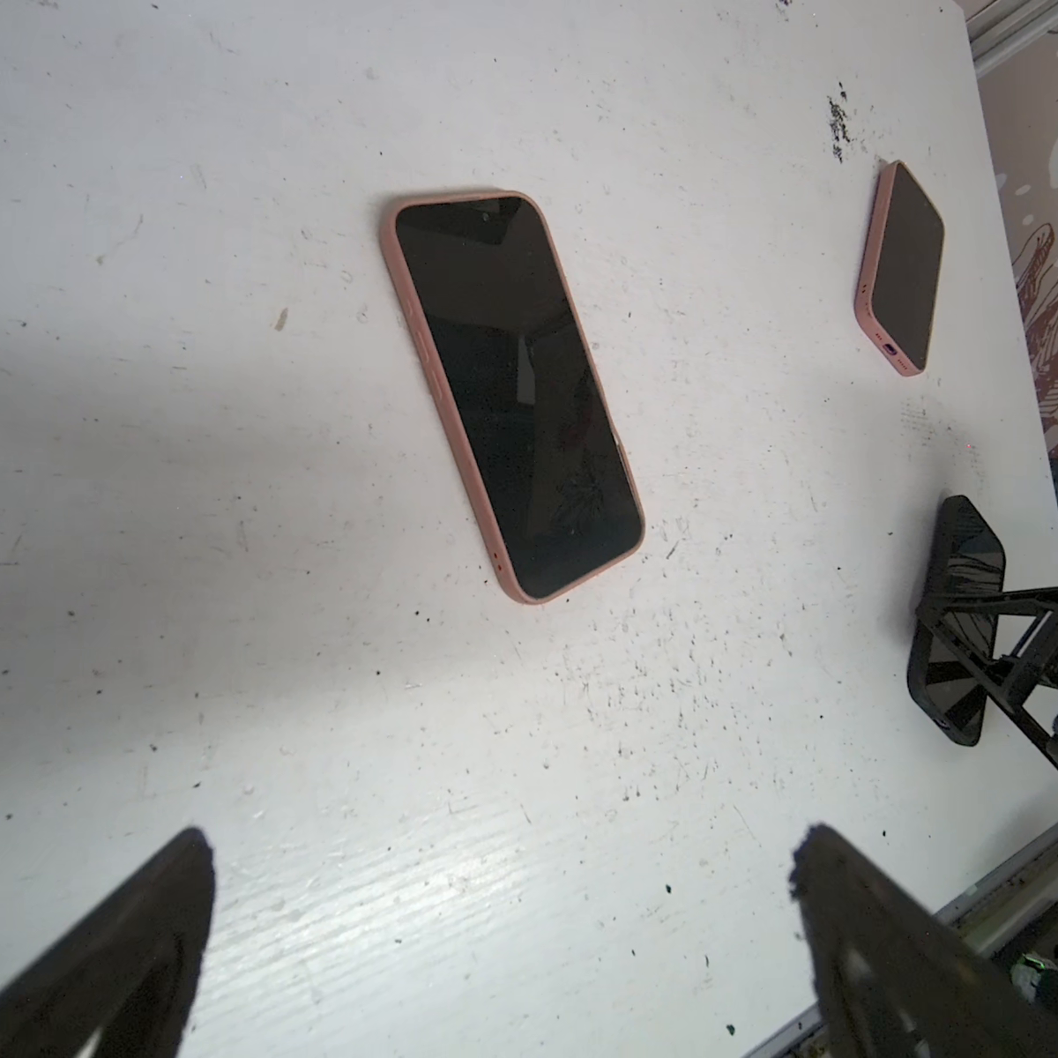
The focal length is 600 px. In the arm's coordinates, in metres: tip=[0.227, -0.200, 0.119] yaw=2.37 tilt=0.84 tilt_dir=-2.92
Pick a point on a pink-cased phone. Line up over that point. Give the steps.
Pink-cased phone: at (515, 393)
Where the gripper would land: (310, 758)
Error right in the image ≈ 0.067 m
Error up in the image ≈ 0.121 m
Image right, in the arm's axes = (cos(yaw), sin(yaw)) = (cos(2.37), sin(2.37)) = (-0.717, 0.697)
Image up, in the arm's axes = (-sin(yaw), cos(yaw)) = (-0.697, -0.717)
Move = error right × image right + error up × image up = 0.067 × (-0.717, 0.697) + 0.121 × (-0.697, -0.717) = (-0.132, -0.040) m
New position = tip + move = (0.227, -0.200) + (-0.132, -0.040) = (0.095, -0.240) m
Length of the move = √((-0.132)² + (-0.040)²) = 0.138 m
Lined up before the move (within 0.02 m)? 0.138 ≥ 0.02, so no
